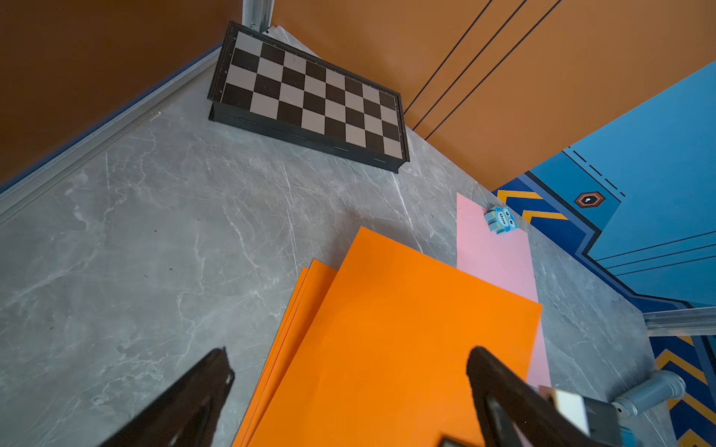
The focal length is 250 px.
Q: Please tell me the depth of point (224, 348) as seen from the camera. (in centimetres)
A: 26.0
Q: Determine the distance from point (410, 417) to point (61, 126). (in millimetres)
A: 467
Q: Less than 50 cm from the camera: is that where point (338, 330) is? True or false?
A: true
